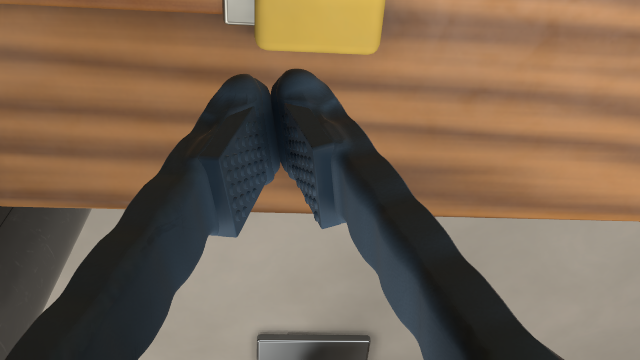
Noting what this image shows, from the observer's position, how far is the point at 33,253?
0.792m

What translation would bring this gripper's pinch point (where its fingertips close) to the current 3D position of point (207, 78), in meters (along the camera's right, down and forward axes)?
(-0.066, -0.053, 0.226)

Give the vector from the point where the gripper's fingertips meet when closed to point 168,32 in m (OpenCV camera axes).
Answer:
(-0.088, -0.080, 0.206)

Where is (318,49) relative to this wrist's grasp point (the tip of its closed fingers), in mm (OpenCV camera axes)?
(13, -63, 182)

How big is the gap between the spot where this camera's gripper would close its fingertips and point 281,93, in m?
0.020

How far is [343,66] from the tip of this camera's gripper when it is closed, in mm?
235

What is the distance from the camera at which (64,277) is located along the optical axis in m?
1.622

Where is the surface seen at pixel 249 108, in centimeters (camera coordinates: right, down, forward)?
(-1.9, -1.9, 15.4)

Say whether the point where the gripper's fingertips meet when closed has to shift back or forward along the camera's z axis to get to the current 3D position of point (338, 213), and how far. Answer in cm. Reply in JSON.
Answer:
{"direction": "back", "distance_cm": 3.0}

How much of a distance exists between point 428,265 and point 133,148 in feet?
1.206

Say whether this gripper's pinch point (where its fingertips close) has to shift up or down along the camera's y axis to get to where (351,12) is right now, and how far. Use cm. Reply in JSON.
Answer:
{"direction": "up", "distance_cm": 8.2}

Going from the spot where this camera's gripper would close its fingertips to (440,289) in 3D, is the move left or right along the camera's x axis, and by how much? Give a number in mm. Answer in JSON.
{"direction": "right", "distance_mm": 34}

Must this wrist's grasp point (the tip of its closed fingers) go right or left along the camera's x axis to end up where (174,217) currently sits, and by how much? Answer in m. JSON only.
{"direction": "left", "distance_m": 0.018}

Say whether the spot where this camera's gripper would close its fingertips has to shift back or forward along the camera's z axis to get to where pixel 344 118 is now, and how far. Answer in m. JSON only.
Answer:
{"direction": "back", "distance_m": 0.026}

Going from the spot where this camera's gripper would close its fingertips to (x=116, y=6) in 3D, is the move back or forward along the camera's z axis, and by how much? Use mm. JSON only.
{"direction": "forward", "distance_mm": 174}

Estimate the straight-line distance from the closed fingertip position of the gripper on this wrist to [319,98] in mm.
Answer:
25

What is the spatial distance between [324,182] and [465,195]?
0.350m

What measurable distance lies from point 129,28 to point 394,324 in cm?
156.2

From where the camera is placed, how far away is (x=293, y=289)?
1.687 m

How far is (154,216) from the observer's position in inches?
4.76
